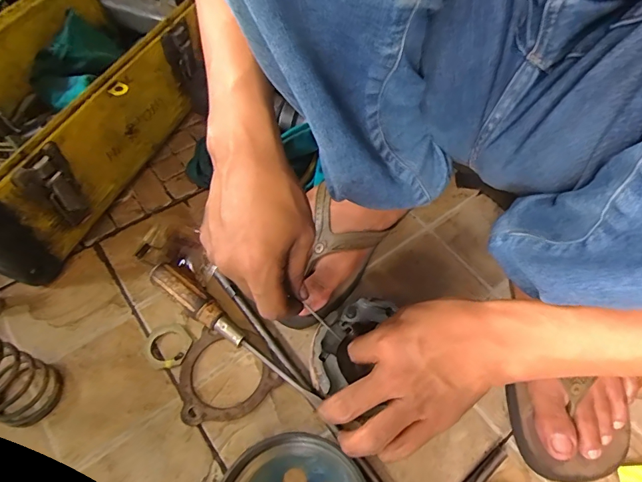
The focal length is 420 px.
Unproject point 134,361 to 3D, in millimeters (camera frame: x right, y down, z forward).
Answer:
(-169, 110, 390)

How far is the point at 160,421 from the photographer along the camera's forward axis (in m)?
0.361

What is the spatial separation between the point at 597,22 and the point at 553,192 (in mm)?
124

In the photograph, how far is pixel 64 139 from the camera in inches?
15.16

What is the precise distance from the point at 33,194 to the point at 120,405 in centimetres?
19.5

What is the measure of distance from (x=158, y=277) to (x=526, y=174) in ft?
1.124

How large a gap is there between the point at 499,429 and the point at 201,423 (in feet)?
0.850

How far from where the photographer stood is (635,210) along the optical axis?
0.588 ft

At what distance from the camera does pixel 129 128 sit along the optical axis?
0.461 metres

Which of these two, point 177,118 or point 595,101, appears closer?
point 595,101

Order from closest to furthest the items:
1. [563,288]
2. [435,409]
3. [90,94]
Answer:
[563,288], [435,409], [90,94]

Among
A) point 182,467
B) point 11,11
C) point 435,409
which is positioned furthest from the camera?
point 11,11

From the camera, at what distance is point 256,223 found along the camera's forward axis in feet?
0.961

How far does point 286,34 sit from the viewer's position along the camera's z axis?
19.4 cm

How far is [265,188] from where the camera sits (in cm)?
29.6

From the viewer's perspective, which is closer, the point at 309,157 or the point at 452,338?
the point at 452,338

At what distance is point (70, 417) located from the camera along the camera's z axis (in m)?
0.365

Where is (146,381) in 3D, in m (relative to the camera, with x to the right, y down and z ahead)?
(-0.154, 0.124, 0.379)

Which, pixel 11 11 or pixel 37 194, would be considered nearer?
pixel 37 194

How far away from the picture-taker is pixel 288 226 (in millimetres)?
300

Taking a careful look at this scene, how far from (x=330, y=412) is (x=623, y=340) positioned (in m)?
0.200

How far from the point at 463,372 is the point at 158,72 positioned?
0.432 meters

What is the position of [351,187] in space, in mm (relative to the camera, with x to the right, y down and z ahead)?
(23, -39, 303)
